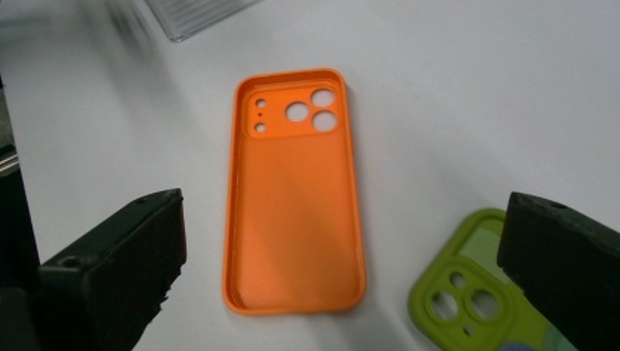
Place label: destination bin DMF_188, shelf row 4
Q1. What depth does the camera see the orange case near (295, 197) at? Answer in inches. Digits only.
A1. 7.5

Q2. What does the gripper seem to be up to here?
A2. It seems to be positioned over a table to pick up or handle a phone case.

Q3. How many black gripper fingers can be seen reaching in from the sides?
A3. Two

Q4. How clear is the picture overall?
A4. It is a bit soft and grainy, with a blurry patch in the upper left.

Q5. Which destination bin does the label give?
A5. DMF_188

